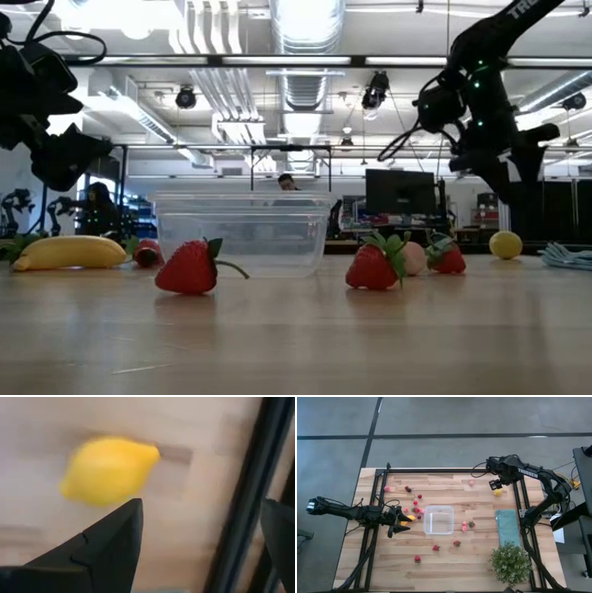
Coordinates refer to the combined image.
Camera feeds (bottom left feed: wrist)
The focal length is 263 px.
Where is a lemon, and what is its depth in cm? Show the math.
Position in the image: (107, 470)
Edge pixels: (68, 462), (145, 480)
Size in the image = sqrt((145 - 68)^2 + (480 - 462)^2) = 79 px
Physical size: about 4.8 cm
Distance from the camera = focal length * physical size / size in the image = 263 * 4.8 / 79 = 16.0 cm
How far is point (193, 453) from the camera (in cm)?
20.8
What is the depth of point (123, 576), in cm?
7.8
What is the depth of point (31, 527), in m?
0.18
